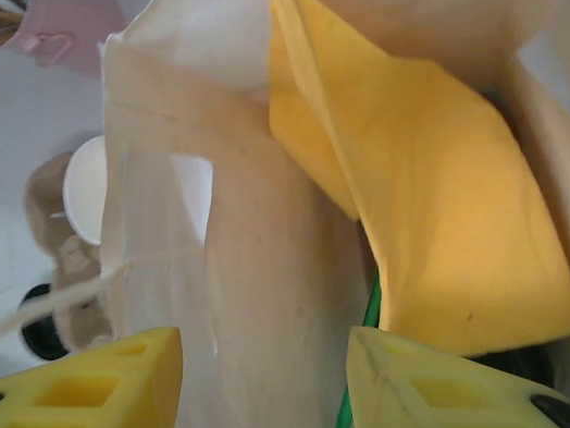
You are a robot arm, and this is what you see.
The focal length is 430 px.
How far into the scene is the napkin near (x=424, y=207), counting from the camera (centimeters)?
18.1 cm
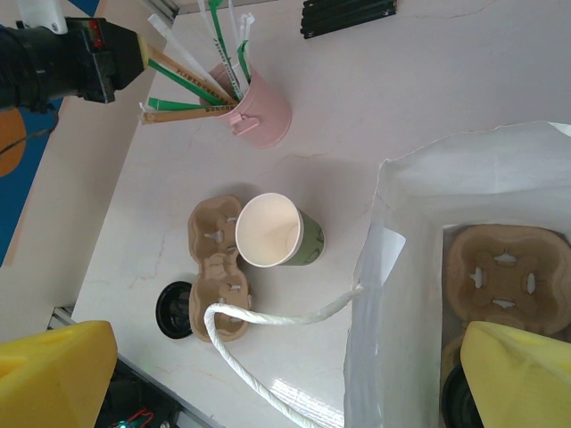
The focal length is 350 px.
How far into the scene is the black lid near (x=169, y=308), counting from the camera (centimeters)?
57.9 cm
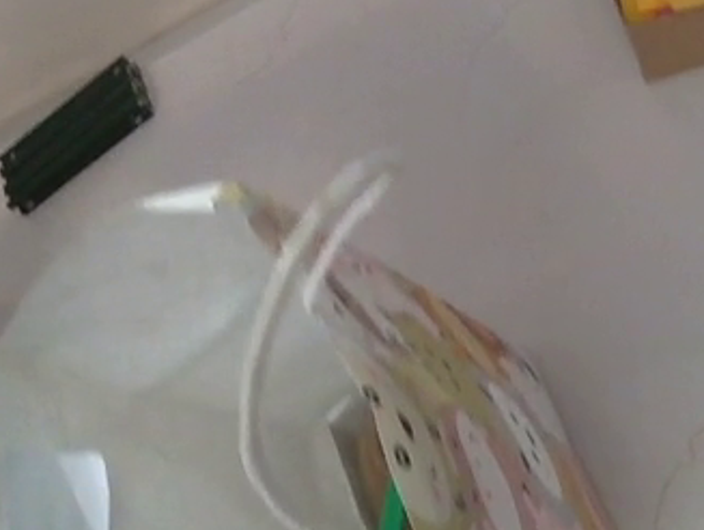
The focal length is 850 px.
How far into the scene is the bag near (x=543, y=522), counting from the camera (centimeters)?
27.4 cm
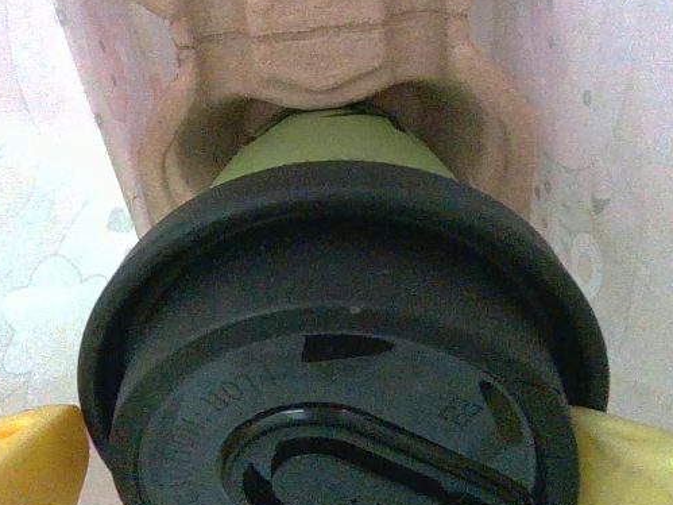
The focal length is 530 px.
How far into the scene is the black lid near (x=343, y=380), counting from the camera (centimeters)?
7.7 cm
